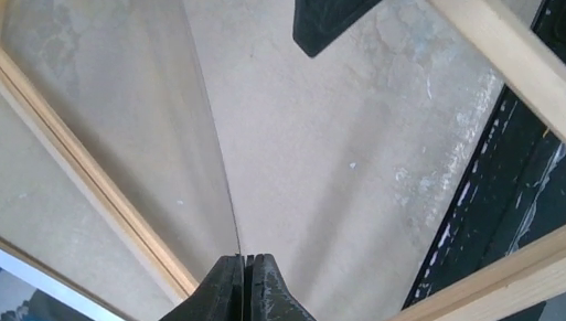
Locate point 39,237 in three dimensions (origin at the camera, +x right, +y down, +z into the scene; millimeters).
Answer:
(-236, 75, 448)

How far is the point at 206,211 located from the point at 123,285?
10.8cm

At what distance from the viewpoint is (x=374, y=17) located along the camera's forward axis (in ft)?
1.465

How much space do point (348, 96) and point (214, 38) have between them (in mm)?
136

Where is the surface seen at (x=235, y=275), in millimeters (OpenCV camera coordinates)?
(-12, 29, 117)

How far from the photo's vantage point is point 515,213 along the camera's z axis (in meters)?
0.434

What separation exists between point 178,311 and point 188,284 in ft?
1.201

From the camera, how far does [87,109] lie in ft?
1.479

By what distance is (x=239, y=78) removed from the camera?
1.470 feet

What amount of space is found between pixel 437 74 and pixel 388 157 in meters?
0.088

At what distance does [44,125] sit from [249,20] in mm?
220

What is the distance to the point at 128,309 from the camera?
44.5 cm

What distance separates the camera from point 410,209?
1.453ft

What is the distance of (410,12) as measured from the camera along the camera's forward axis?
44.5 centimetres

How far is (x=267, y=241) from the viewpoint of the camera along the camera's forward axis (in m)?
0.445

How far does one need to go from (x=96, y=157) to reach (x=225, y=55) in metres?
0.156

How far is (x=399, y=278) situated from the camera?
1.450 ft

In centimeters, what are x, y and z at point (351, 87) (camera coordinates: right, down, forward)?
(6.3, -6.7, 44.6)
